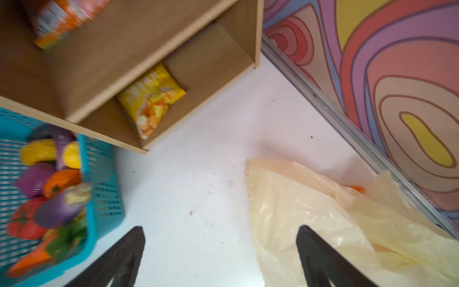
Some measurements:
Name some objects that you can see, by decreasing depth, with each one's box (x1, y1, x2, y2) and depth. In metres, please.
1. purple eggplant: [27, 124, 54, 142]; 0.385 m
2. wooden shelf: [80, 24, 254, 149]; 0.371 m
3. yellow toy vegetable: [20, 139, 56, 166]; 0.363 m
4. purple eggplant: [52, 126, 75, 171]; 0.358 m
5. yellow snack bag: [117, 62, 185, 139]; 0.341 m
6. yellow toy vegetable: [62, 141, 81, 169]; 0.336 m
7. purple eggplant: [15, 163, 56, 199]; 0.333 m
8. orange pumpkin: [43, 169, 81, 199]; 0.320 m
9. purple eggplant: [34, 182, 92, 229]; 0.224 m
10. red snack bag: [24, 0, 110, 49]; 0.223 m
11. wooden shelf: [45, 0, 237, 123]; 0.216 m

